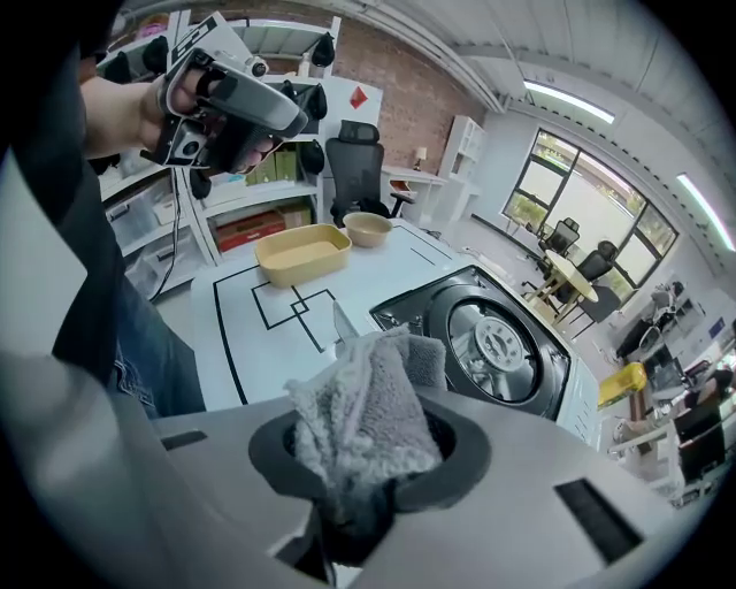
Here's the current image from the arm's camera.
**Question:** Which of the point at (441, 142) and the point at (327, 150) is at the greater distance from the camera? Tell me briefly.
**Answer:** The point at (441, 142), by depth.

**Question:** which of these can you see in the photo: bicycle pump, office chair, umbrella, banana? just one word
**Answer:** chair

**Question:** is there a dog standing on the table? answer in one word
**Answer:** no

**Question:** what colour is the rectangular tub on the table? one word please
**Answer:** yellow

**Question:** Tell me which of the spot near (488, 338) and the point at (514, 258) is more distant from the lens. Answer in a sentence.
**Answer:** The point at (514, 258) is deeper.

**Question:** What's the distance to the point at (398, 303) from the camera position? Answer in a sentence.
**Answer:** That's 0.19 m.

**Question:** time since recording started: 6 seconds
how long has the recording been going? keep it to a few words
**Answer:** 6 seconds

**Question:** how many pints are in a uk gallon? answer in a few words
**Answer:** eight pints

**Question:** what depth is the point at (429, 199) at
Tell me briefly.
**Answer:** About 2.55 m.

